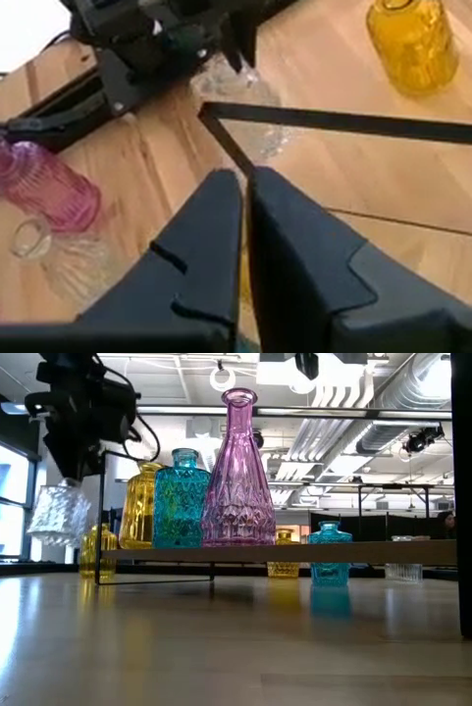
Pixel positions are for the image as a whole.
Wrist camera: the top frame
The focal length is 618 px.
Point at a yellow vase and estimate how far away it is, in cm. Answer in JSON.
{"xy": [410, 36], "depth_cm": 46.7}
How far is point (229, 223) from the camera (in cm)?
8.1
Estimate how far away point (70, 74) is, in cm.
76.5
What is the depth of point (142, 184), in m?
0.61
